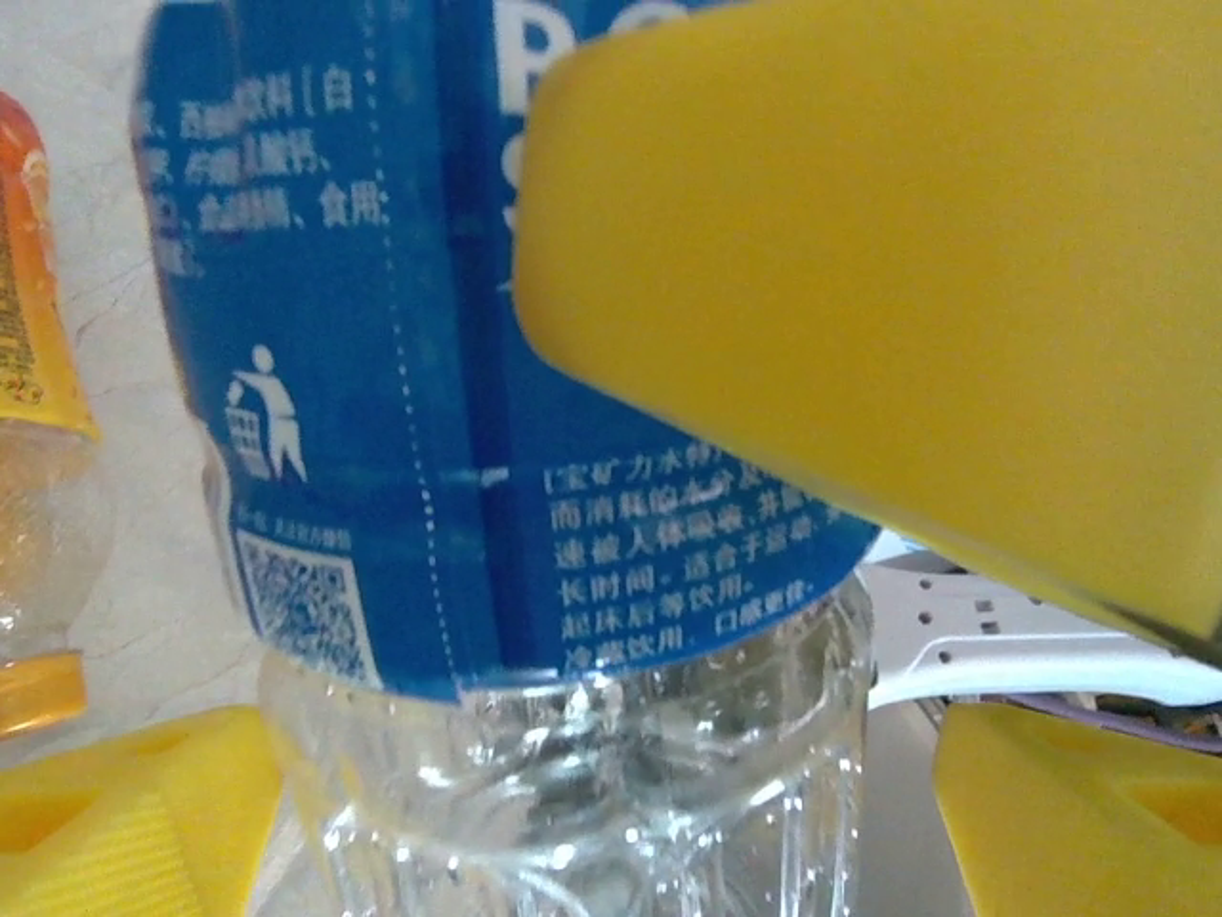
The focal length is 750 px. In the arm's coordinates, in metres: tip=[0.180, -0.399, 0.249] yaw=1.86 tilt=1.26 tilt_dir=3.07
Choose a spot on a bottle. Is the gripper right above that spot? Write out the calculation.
Bottle: pixel (58, 440)
Going straight down, the gripper lands at: (26, 902)
Gap right in the picture ≈ -0.053 m (measured parallel to the ground, though from here the point appears right of the landing spot)
Gap up in the picture ≈ 0.106 m
Picture right, in the arm's axes = (cos(yaw), sin(yaw)) = (cos(1.86), sin(1.86)) = (-0.285, 0.958)
Picture up, in the arm's axes = (-sin(yaw), cos(yaw)) = (-0.958, -0.285)
Move = gap right × picture right + gap up × picture up = -0.053 × (-0.285, 0.958) + 0.106 × (-0.958, -0.285) = (-0.086, -0.081) m
Target = tip + move = (0.180, -0.399) + (-0.086, -0.081) = (0.094, -0.480) m
Distance to move = √((-0.086)² + (-0.081)²) = 0.118 m
Lined up (within 0.02 m)? 0.118 ≥ 0.02, so no
